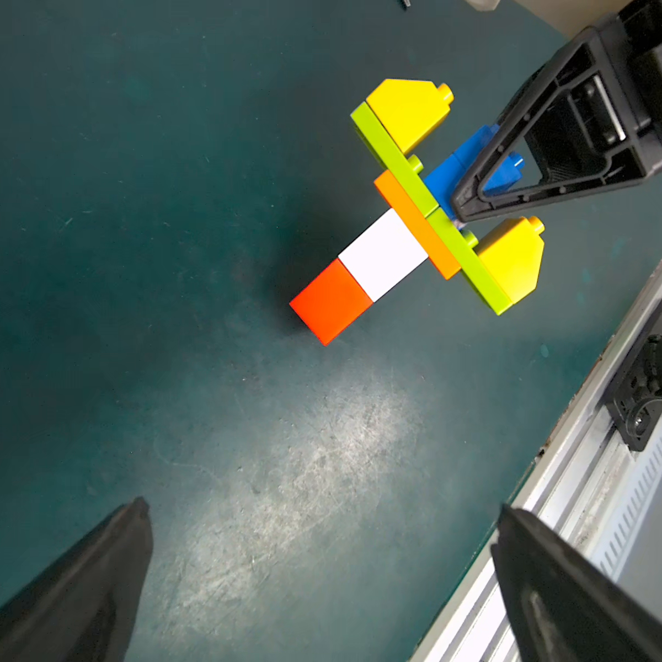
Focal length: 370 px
More than 2 centimeters wide: is that true of the yellow prongs? Reply YES or NO.
YES
If you stretched a string from the yellow prongs @ (410, 112) straight to the green crossbar @ (394, 155), how long would it be?
I get 2.0 centimeters.
How far back from the lens is the whole fork?
Close to 20.0 centimeters.
